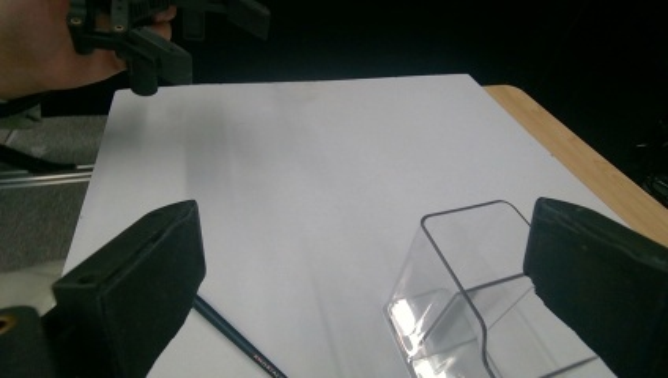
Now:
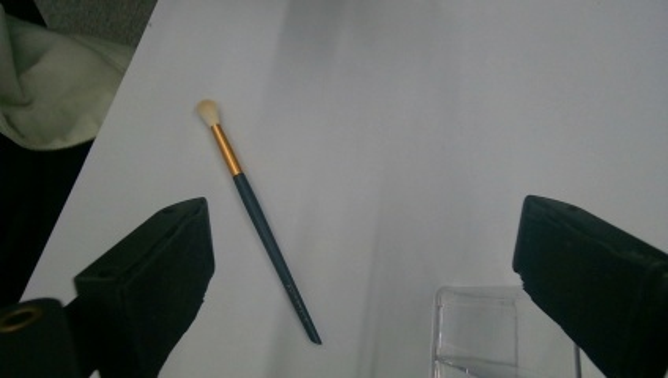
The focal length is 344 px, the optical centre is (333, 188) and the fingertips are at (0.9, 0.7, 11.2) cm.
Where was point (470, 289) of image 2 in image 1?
[409, 295]
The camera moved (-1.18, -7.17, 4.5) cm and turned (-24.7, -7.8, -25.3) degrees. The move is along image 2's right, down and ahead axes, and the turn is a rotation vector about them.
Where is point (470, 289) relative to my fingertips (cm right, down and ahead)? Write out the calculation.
In image 1: (409, 295)
Lens distortion: small
Corrected for the turn = (409, 295) rotated by (24.7, 7.8, 25.3) degrees = (433, 180)
Disparity in y = 180 − 289 = -109 px
Pixels from centre = 180 − 188 = -8 px
Depth = (focal length × move down − pixels from centre × move ahead) ÷ disparity = (344 × (-7.17) − (-8) × 4.5) ÷ (-109) = (-2466.48 − (-36)) ÷ (-109) = -2430.48 ÷ (-109) = 22.3 cm
Right of the camera = (x − centre x) × depth ÷ focal length = (470 − 333) × 22.3 ÷ 344 = 8.9 cm
Down from the camera = (y − centre y) × depth ÷ focal length = (289 − 188) × 22.3 ÷ 344 = 6.5 cm
From the fingertips = (right, down, depth) − fingertips = (8.9, 6.5, 22.3) − (0.9, 0.7, 11.2) = (8.0, 5.8, 11.1) cm
Between the fingers? no
